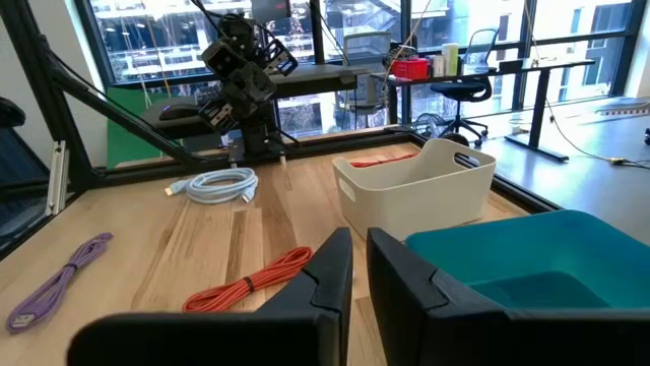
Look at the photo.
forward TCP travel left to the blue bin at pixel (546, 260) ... 187 mm
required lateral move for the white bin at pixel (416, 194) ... Right
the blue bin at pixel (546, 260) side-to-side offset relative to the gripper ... Right by 208 mm
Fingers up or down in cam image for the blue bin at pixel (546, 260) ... Down
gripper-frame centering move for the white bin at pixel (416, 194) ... Right by 89 mm / down by 91 mm
